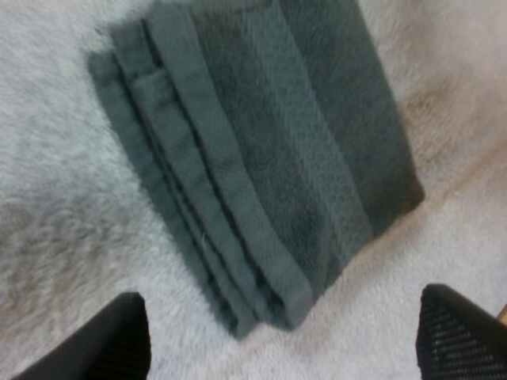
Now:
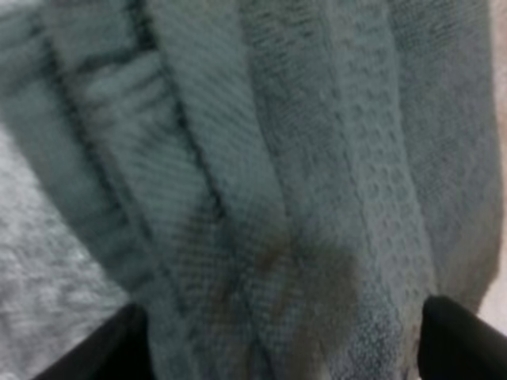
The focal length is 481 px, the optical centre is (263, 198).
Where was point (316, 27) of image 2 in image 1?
[252, 49]
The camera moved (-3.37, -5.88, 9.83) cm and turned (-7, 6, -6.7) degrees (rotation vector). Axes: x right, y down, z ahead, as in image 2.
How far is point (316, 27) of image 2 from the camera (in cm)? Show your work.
Same point in image 1: (252, 49)
Lens distortion: small
Without the rotation = (252, 49) rotated by (7, -6, 6.7) degrees = (222, -23)
Shift in x = 222 - 316 = -94 px
Pixels from centre = 222 - 263 = -41 px
Depth = (focal length × move right - pixels from centre × move ahead) / shift = (481 × (-3.37) - (-41) × 9.83) / (-94) = (-1620.97 - (-403.03)) / (-94) = -1217.94 / (-94) = 13.0 cm
